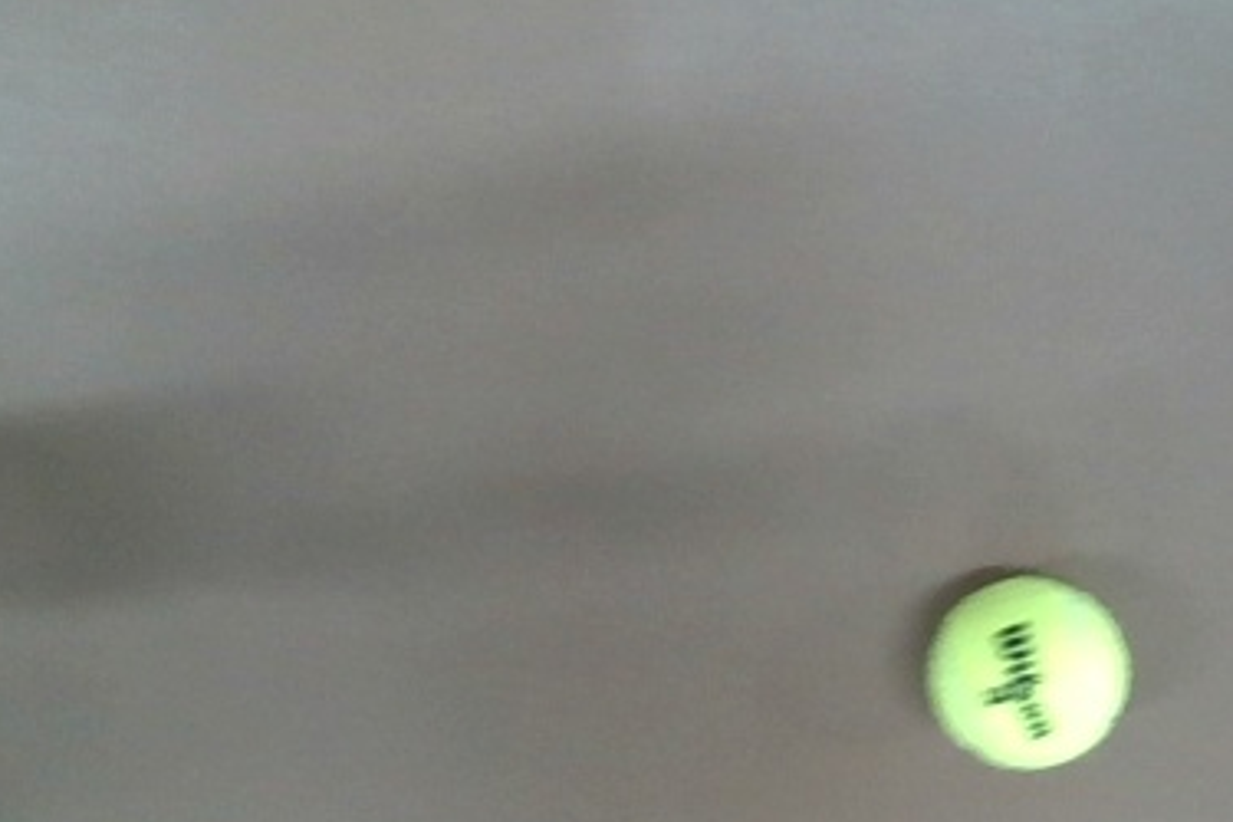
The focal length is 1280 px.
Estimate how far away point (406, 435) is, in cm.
48.0
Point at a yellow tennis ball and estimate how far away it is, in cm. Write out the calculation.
Pixel: (1030, 655)
Opposite edges: (928, 670), (1129, 670)
Span in the image = 1129 - 928 = 201 px
Actual span ≈ 7.0 cm
Depth = focal length · actual span / span in the image = 1280 · 7.0 / 201 = 44.6 cm
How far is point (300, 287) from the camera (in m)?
0.46
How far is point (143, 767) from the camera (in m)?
0.54
